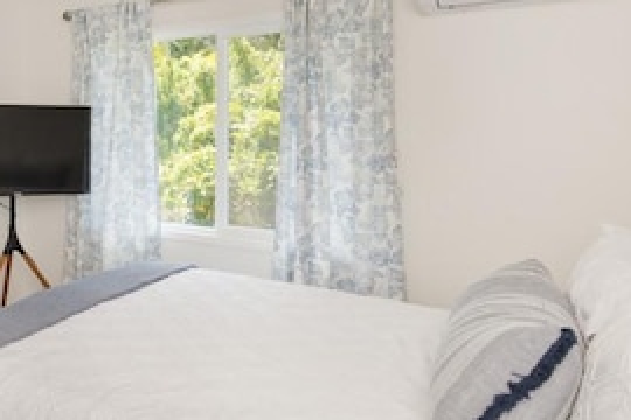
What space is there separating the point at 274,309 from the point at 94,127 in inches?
78.1

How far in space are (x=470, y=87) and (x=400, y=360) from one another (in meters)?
1.48

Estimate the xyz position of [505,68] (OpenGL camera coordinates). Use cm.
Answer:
(80, 64, -281)

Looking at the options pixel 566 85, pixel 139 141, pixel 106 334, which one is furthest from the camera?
pixel 139 141

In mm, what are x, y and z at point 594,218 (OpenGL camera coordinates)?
(1122, -23, -2751)

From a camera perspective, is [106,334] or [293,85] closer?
[106,334]

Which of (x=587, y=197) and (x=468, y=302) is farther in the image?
(x=587, y=197)

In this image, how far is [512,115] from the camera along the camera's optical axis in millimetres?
2822

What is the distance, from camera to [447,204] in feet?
9.68

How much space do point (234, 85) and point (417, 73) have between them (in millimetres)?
1084

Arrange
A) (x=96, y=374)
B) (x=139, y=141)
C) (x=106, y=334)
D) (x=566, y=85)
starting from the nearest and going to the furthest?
(x=96, y=374) → (x=106, y=334) → (x=566, y=85) → (x=139, y=141)

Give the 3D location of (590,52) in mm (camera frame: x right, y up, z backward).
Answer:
(1096, 668, -2688)

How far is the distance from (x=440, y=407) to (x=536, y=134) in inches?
68.2

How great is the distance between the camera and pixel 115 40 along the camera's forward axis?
347 cm

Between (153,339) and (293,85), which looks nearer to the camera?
(153,339)

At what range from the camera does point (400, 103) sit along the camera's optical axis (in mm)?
2987

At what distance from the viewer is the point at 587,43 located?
269 cm

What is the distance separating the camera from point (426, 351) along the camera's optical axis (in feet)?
6.53

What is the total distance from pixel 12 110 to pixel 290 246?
188 centimetres

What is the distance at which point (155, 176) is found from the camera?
138 inches

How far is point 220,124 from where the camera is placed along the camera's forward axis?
348cm

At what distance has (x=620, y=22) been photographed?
2.64 m

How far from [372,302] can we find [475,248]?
0.70 meters
